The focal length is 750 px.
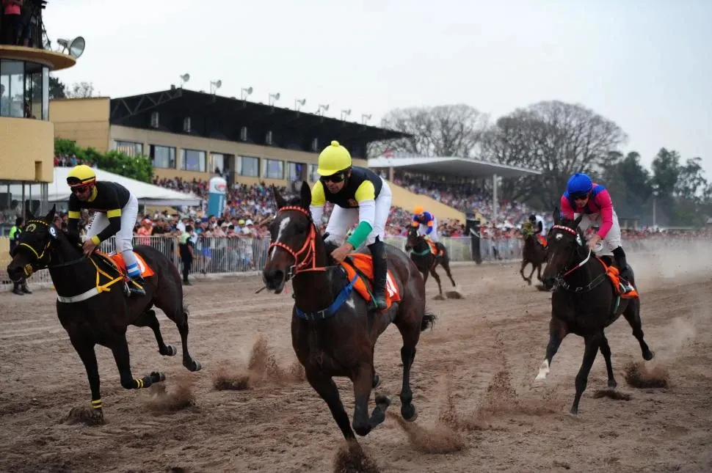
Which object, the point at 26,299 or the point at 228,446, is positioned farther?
the point at 26,299

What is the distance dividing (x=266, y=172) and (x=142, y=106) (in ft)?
34.3

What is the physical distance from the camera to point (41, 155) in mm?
21578

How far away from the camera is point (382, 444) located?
6.53 m

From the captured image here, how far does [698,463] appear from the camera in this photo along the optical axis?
18.9 ft

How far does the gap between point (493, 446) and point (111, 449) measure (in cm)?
318

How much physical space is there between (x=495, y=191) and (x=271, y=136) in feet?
52.8

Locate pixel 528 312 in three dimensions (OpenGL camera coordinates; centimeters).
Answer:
(369, -162, -1619)

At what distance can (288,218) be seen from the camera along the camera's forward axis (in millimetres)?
5398

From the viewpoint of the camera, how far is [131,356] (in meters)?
10.7

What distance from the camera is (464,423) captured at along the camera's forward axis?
695cm

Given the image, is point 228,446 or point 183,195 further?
point 183,195

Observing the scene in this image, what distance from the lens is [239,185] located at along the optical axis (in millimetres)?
40469

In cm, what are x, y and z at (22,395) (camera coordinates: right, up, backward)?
(-366, -175, -827)

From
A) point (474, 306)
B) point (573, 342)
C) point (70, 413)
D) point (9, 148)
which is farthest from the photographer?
point (9, 148)

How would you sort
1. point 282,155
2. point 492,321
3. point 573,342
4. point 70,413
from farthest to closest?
point 282,155 → point 492,321 → point 573,342 → point 70,413

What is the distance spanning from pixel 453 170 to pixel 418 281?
5431 centimetres

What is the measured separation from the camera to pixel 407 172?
58.5m

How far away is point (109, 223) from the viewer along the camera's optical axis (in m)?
8.23

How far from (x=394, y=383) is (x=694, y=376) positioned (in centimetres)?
374

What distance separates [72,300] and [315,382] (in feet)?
9.38

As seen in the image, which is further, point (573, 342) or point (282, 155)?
point (282, 155)

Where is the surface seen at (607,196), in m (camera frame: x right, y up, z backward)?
(2.77, 0.44, -8.31)
